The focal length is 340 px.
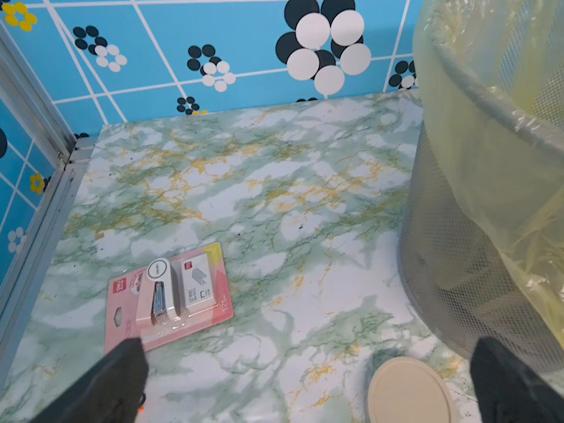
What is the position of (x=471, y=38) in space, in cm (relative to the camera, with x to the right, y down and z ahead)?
(17.0, -14.5, 28.0)

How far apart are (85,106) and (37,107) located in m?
0.066

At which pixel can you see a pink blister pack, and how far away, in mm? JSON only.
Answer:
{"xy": [167, 293], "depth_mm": 388}

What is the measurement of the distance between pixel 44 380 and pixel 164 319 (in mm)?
123

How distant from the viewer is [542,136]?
0.492ft

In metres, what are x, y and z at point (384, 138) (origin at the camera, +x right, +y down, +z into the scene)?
(0.173, -0.116, 0.550)

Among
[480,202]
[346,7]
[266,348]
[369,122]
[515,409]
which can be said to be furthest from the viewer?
[369,122]

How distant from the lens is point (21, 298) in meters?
0.474

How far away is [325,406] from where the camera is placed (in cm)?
35.2

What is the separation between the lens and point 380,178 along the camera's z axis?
503 millimetres

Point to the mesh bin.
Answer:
(484, 298)

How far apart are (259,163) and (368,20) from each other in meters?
0.279

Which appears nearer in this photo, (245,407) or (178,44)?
(245,407)

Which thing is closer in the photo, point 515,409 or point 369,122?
point 515,409

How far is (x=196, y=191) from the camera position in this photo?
1.673 ft

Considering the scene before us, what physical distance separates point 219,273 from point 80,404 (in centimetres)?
36.0

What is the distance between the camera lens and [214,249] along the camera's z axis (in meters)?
0.452

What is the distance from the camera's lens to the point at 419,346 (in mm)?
375

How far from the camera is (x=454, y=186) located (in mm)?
220
